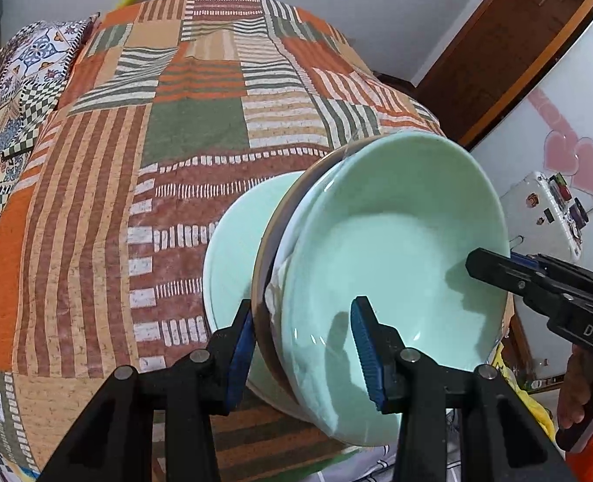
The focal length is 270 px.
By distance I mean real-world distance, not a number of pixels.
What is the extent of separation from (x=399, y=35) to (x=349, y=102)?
1.868m

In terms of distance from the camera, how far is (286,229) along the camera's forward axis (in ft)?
0.312

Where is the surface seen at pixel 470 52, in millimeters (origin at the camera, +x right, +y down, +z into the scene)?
(1314, -1440, 1336)

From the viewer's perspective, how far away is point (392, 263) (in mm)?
147

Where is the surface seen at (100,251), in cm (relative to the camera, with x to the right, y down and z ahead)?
(-15.0, 0.9, 16.4)

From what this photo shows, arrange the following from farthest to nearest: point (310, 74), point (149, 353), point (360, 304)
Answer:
point (310, 74), point (149, 353), point (360, 304)

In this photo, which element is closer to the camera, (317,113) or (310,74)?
(317,113)

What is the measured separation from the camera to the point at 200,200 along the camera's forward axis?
204 mm

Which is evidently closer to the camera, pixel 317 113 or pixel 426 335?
pixel 426 335

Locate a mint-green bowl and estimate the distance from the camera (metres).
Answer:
(398, 254), 0.148 metres

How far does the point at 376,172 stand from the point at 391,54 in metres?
2.199

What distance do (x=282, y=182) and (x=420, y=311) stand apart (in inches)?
5.49

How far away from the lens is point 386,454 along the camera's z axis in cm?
19.0

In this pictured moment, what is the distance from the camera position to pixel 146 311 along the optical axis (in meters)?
0.160

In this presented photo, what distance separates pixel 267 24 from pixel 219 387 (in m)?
0.669

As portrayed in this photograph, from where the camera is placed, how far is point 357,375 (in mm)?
120

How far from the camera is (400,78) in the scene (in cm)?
192.2

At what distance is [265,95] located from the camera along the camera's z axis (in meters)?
0.292
